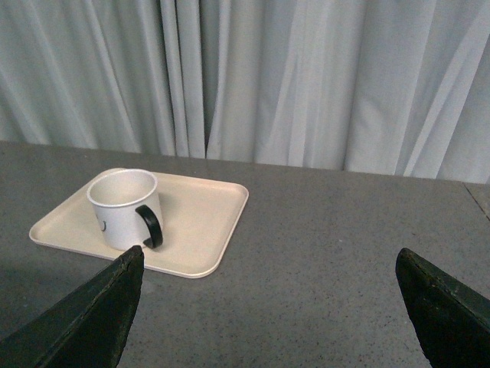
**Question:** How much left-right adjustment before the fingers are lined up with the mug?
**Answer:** Left by 17.1 cm.

